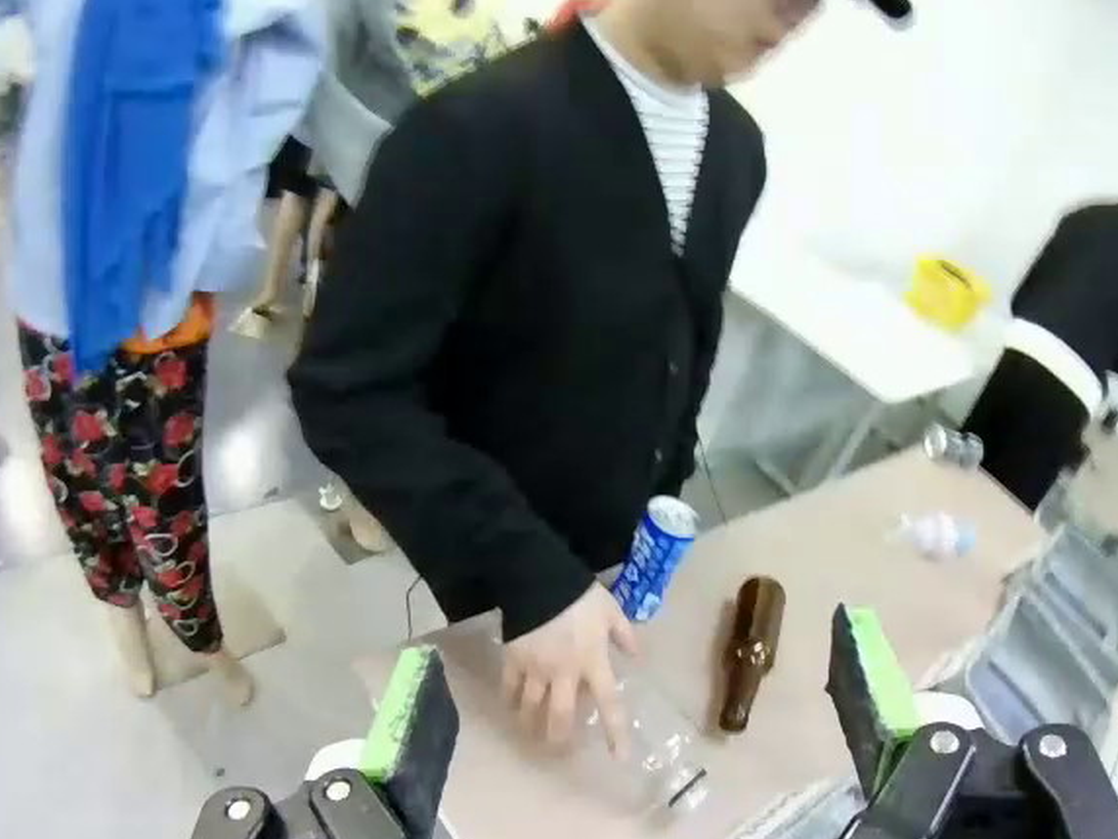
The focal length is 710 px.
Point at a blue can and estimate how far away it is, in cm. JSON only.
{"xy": [653, 558], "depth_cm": 64.7}
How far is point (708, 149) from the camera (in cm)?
61.2
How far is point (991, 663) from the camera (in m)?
0.797
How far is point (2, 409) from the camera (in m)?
1.451
